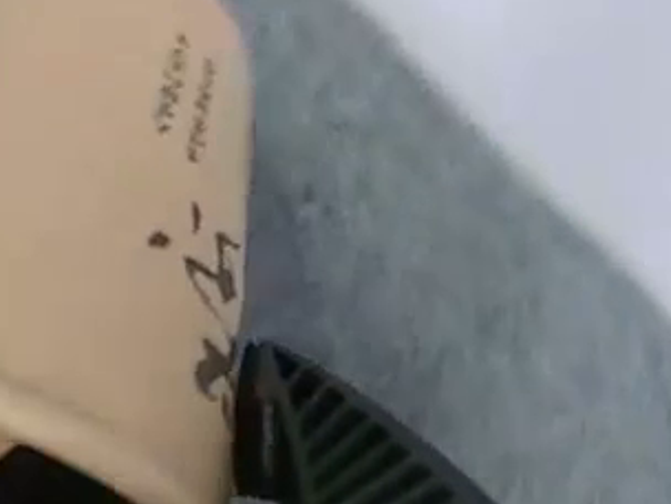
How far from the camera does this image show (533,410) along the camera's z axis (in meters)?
0.295

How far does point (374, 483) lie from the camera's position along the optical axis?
108 millimetres

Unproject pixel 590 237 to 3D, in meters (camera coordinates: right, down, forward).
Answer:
(0.083, -0.005, 0.325)

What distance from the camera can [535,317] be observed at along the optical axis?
305 millimetres

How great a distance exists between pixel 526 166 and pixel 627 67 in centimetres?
5.3

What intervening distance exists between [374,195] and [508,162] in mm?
56

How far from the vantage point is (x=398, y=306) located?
0.277 metres

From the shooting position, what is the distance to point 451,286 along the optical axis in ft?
0.950

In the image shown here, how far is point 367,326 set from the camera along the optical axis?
271mm

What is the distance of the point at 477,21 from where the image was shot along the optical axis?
11.06 inches

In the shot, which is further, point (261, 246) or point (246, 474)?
point (261, 246)

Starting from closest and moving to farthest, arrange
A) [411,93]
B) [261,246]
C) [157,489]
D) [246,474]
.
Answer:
1. [157,489]
2. [246,474]
3. [261,246]
4. [411,93]

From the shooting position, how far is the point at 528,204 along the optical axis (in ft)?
1.031

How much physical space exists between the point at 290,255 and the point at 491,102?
0.086 m

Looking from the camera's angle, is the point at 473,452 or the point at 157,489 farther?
the point at 473,452

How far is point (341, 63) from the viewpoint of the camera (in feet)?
0.936

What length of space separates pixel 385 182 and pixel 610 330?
9.3 centimetres

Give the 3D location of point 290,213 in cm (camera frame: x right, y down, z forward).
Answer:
(-1.2, -1.0, 26.5)

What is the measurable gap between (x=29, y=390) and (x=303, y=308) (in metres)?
0.169

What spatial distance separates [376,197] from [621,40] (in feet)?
0.258

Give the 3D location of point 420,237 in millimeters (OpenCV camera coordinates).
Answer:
(25, -4, 287)

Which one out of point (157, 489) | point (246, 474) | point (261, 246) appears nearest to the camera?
point (157, 489)
